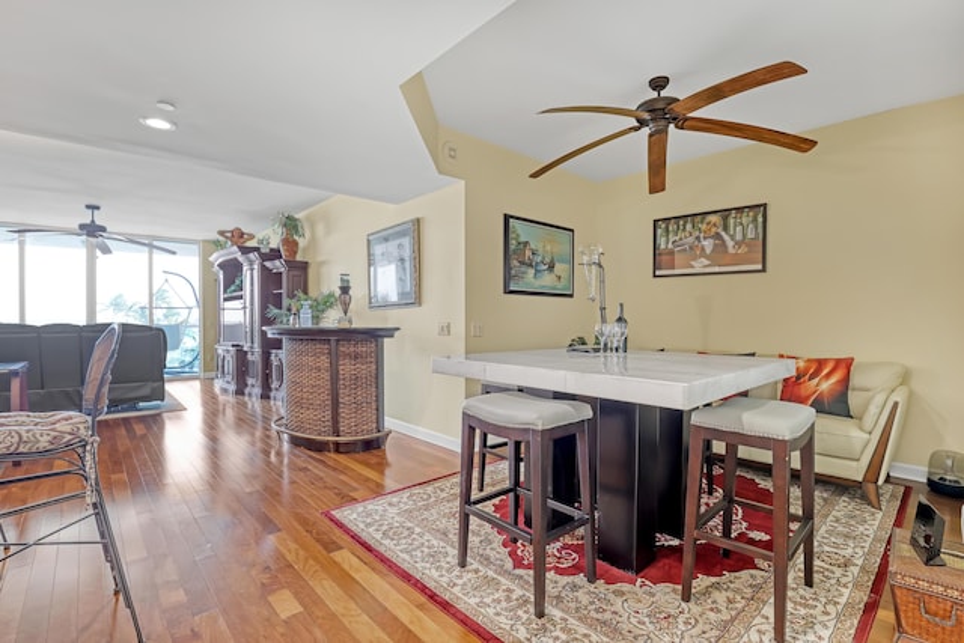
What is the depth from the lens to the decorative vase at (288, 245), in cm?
591.8
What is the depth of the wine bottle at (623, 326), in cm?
237.7
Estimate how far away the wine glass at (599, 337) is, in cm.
242.0
